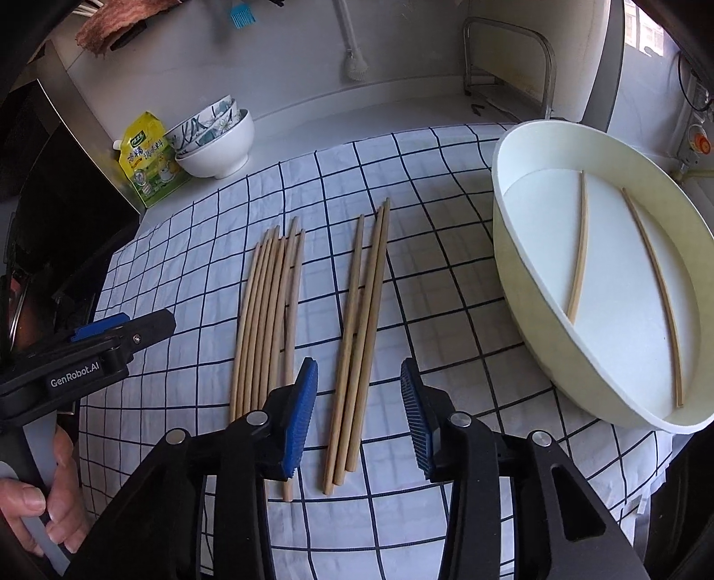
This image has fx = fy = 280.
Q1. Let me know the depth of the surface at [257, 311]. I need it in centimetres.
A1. Depth: 22.7cm.

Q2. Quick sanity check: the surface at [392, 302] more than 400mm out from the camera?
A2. No

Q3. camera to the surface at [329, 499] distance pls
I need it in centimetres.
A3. 15.1cm or so.

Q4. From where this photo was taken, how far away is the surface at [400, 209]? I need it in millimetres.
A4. 253mm, roughly.

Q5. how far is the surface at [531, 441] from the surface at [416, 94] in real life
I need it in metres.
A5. 0.524m

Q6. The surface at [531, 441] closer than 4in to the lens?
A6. Yes

